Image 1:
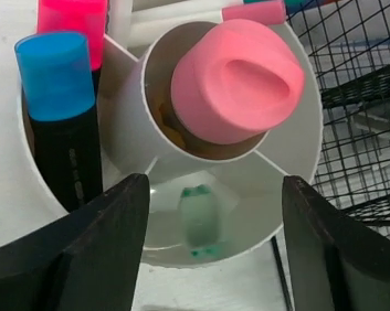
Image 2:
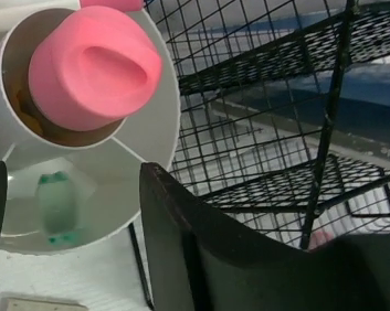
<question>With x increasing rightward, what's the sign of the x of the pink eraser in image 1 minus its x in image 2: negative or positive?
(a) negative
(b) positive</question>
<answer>b</answer>
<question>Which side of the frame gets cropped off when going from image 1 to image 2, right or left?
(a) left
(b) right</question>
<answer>a</answer>
